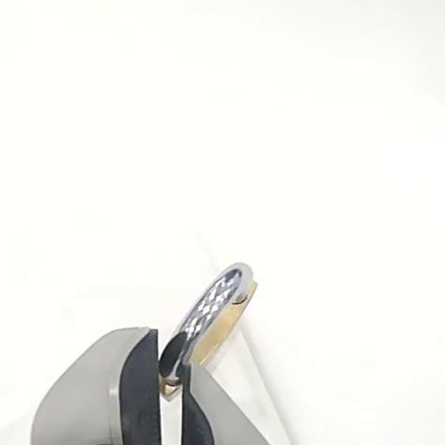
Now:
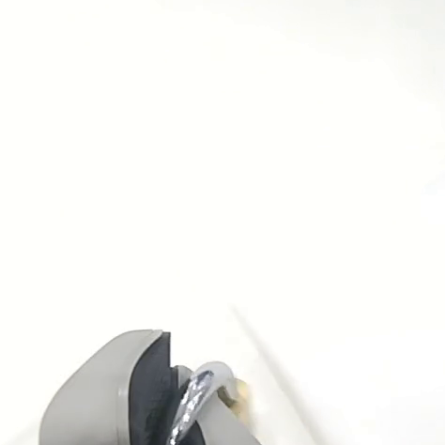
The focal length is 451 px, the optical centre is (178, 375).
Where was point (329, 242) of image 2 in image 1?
[318, 237]
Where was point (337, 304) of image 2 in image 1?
[325, 297]
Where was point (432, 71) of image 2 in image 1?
[421, 73]
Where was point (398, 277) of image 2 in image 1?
[384, 272]
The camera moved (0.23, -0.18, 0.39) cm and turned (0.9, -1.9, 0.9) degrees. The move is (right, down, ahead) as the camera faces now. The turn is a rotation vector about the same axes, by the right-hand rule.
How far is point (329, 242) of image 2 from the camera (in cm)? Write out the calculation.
Match in image 1: (318, 237)
Lens distortion: small
Without the rotation = (318, 237) rotated by (-0.9, 1.9, -0.9) degrees = (332, 241)
Parallax in x = 332 − 329 = 3 px, too small to triangulate
Depth by eye ≈ 17.8 cm
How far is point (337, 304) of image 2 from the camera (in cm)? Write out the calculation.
Match in image 1: (325, 297)
Lens distortion: small
Without the rotation = (325, 297) rotated by (-0.9, 1.9, -0.9) degrees = (340, 301)
Parallax in x = 340 − 337 = 3 px, too small to triangulate
Depth by eye ≈ 17.6 cm
